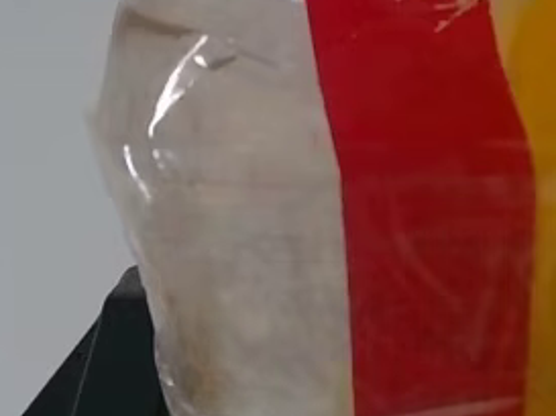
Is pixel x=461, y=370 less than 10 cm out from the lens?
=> yes
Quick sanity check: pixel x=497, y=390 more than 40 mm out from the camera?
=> yes
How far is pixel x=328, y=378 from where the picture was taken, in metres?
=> 0.063 m
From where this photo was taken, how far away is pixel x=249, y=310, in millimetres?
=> 62 mm
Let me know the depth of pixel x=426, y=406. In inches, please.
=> 2.5 in
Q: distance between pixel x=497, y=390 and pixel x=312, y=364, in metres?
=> 0.015 m
